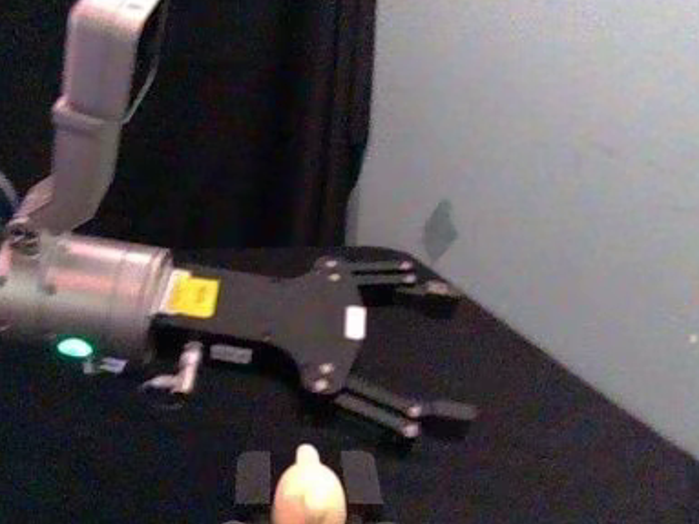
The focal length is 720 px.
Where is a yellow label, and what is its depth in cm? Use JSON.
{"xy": [194, 294], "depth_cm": 34.2}
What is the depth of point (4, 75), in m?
0.81
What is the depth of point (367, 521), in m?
0.14
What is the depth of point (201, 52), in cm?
90.1
